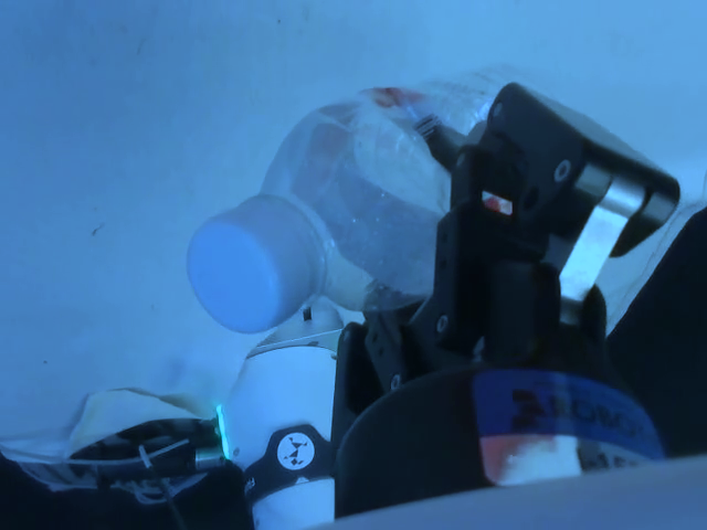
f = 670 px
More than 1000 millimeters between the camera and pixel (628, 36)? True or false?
false
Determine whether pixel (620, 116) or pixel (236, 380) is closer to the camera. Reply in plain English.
Pixel (620, 116) is nearer the lens.
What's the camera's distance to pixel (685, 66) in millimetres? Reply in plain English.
It's about 522 millimeters away.
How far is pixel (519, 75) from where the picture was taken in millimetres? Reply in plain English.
Roughly 487 millimeters from the viewpoint.
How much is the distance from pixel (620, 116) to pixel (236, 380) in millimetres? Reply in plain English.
About 445 millimeters apart.
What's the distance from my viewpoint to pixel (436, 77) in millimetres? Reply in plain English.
469 millimeters or so.
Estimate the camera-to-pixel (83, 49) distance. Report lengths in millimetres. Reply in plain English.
The depth is 388 millimeters.
